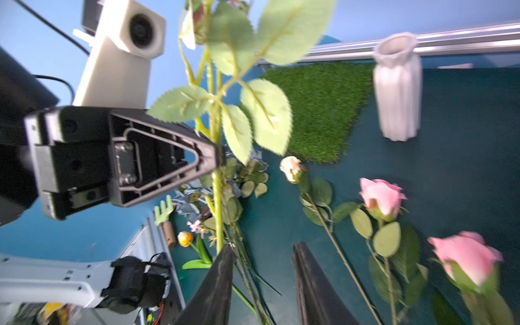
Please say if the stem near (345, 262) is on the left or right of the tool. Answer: Right, as far as I can tell.
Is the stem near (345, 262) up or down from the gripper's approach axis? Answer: For pointing at the stem near (345, 262), the required vertical shift in the gripper's frame is down.
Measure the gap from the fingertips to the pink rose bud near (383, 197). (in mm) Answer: Around 275 mm to the pink rose bud near (383, 197).
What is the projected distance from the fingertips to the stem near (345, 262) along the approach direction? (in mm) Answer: Looks like 131 mm.
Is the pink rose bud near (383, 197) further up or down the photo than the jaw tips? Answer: The pink rose bud near (383, 197) is further up in the photo.
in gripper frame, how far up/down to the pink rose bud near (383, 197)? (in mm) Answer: In the tool frame, the vertical correction needed to align with the pink rose bud near (383, 197) is 99 mm down.
